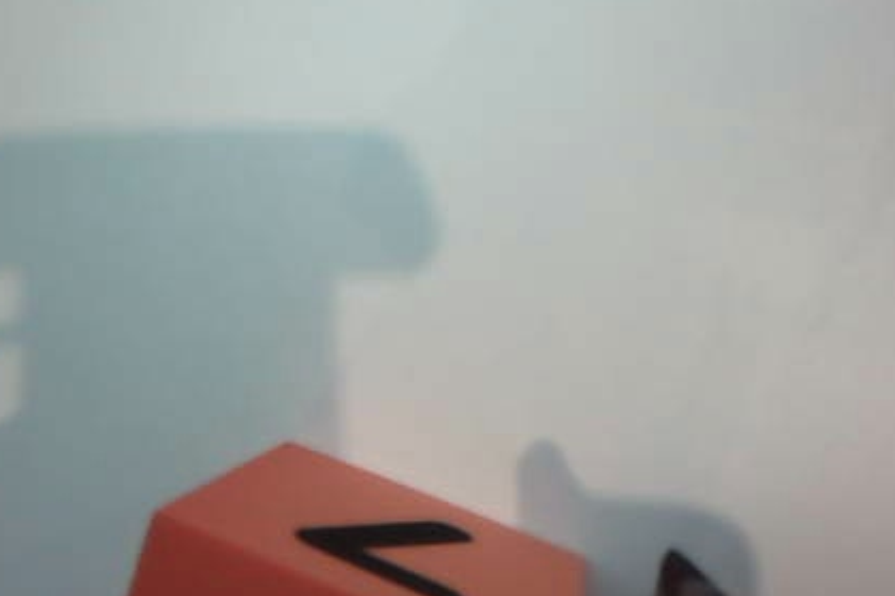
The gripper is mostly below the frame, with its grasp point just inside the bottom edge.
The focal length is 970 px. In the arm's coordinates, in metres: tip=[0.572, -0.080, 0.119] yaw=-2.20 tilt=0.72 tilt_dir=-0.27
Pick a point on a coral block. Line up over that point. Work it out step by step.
Coral block: pixel (347, 590)
Spot straight below the gripper: (320, 555)
Error right in the picture ≈ 0.005 m
Error up in the picture ≈ -0.003 m
Picture right, in the arm's axes = (cos(yaw), sin(yaw)) = (cos(-2.20), sin(-2.20)) = (-0.589, -0.808)
Picture up, in the arm's axes = (-sin(yaw), cos(yaw)) = (0.808, -0.589)
Move = error right × picture right + error up × picture up = 0.005 × (-0.589, -0.808) + (-0.003) × (0.808, -0.589) = (-0.005, -0.002) m
Goal = tip + move = (0.572, -0.080) + (-0.005, -0.002) = (0.567, -0.082) m
Length of the move = √((-0.005)² + (-0.002)²) = 0.005 m
Already lined up (within 0.02 m)? 0.005 < 0.02, so yes
